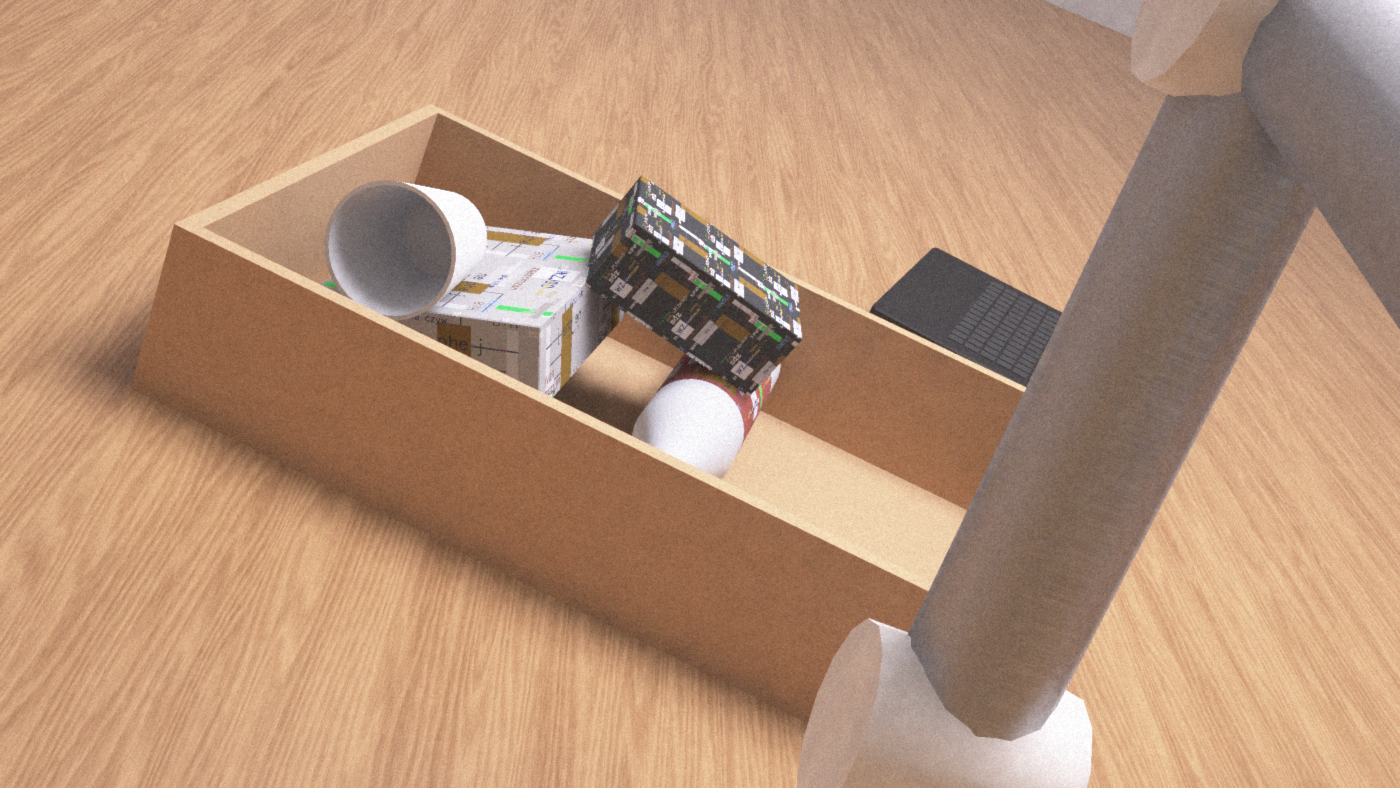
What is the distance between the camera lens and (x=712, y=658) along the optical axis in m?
0.952

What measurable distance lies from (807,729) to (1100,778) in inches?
14.85

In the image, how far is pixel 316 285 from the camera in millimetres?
934

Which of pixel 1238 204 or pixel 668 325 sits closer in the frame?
pixel 1238 204

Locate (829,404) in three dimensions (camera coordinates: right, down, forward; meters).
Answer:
(0.109, 0.009, 1.294)

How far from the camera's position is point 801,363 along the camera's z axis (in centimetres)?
128.6

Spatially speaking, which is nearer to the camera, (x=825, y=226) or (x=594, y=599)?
(x=594, y=599)

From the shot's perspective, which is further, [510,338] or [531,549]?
[510,338]

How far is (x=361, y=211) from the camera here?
1020 millimetres

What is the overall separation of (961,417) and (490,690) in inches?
21.54

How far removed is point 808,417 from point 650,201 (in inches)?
10.72

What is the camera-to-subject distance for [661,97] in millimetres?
2033

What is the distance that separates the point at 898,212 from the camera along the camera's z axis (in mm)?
2000

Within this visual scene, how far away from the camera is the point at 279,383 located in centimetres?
95.4

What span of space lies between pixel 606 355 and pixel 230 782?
0.613 meters

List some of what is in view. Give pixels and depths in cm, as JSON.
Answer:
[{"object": "box", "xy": [694, 286], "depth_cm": 110.2}]

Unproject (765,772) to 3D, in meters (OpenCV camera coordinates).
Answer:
(0.038, 0.220, 0.895)

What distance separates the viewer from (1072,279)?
2.047m
